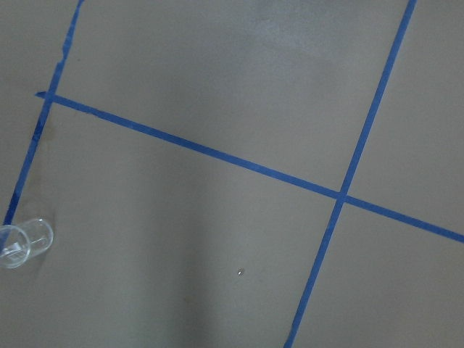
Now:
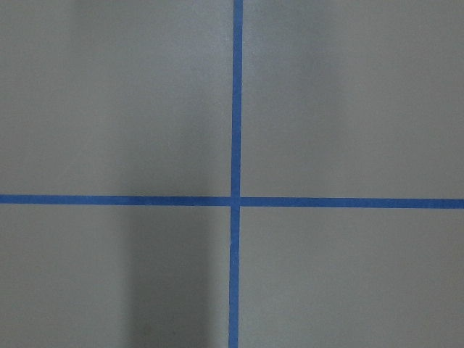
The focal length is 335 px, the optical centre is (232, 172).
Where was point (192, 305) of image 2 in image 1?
[281, 264]
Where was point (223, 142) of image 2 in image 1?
[347, 147]
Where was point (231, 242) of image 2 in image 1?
[327, 227]
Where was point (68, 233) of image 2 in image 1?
[201, 178]
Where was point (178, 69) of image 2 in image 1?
[332, 76]
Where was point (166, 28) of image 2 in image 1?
[333, 37]
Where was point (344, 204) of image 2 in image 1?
[422, 226]
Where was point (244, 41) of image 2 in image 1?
[392, 72]
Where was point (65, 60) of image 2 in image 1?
[241, 34]
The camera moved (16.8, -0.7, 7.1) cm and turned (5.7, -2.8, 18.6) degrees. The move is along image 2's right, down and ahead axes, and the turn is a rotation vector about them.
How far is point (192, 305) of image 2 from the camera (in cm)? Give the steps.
Same point in image 1: (281, 264)
Lens distortion: small
Corrected for the turn = (281, 264) rotated by (-5.7, 2.8, -18.6) degrees = (333, 277)
Shift in x = 333 − 192 = 141 px
Pixels from centre = 333 − 232 = 101 px
Depth = (focal length × move right − pixels from centre × move ahead) ÷ shift = (335 × 16.8 − 101 × 7.1) ÷ 141 = (5628 − 717.1) ÷ 141 = 4910.9 ÷ 141 = 34.8 cm
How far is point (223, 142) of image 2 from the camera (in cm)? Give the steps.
Same point in image 1: (347, 147)
Lens distortion: small
Corrected for the turn = (347, 147) rotated by (-5.7, 2.8, -18.6) degrees = (356, 141)
Shift in x = 356 − 223 = 133 px
Pixels from centre = 356 − 232 = 124 px
Depth = (focal length × move right − pixels from centre × move ahead) ÷ shift = (335 × 16.8 − 124 × 7.1) ÷ 133 = (5628 − 880.4) ÷ 133 = 4747.6 ÷ 133 = 35.7 cm
